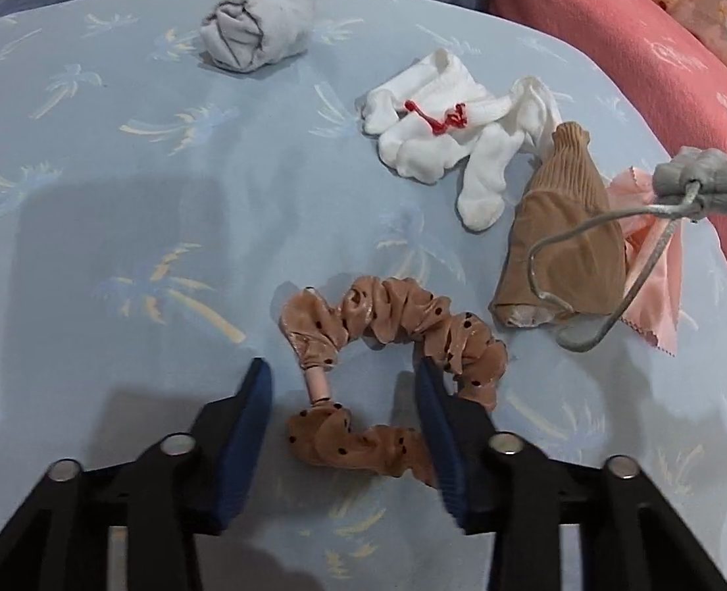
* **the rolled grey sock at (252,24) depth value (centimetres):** 15.9
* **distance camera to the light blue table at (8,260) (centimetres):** 11.6
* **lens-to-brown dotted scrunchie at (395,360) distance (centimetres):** 13.7
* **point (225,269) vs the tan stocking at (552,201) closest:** point (225,269)
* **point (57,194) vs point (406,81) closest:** point (57,194)
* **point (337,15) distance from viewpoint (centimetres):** 23.3
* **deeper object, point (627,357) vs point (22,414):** point (627,357)
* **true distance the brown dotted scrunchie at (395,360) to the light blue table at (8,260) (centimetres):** 15.8
